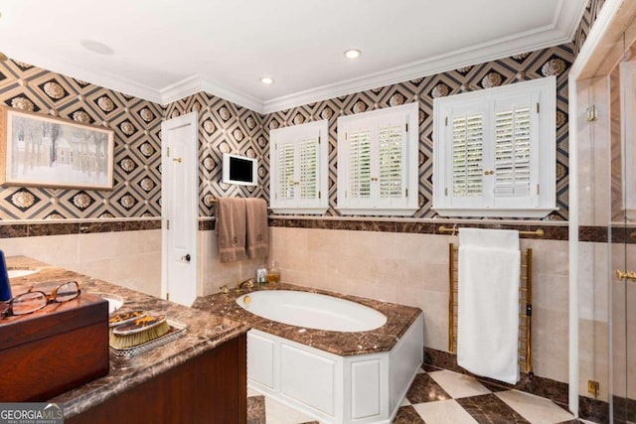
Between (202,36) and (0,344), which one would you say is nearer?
(0,344)

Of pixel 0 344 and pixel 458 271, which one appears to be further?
pixel 458 271

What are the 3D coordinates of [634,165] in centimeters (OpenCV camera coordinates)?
(162, -24, 157)

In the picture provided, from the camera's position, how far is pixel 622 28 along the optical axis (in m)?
1.47

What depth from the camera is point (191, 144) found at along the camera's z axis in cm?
300

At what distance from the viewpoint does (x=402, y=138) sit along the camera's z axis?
2.73 metres

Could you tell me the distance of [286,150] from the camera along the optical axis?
3441 mm

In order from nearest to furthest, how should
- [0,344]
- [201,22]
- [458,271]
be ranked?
[0,344]
[201,22]
[458,271]

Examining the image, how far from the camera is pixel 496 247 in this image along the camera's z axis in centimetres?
227

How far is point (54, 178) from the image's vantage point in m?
2.48

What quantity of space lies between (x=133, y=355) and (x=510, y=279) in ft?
7.55

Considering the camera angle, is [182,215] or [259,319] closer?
[259,319]

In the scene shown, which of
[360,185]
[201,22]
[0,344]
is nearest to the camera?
[0,344]

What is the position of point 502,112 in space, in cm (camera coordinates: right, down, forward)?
(138, -75, 230)

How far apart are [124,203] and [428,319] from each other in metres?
2.99

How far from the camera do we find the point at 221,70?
9.00 ft

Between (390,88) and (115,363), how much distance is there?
2774 millimetres

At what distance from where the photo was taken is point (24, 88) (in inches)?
92.0

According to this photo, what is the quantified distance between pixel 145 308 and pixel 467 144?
2418 mm

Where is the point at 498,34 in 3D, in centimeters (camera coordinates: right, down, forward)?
(127, -125, 216)

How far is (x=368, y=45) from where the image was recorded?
7.56 feet

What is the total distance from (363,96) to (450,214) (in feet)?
4.51

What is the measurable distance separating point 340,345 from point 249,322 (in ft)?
2.58
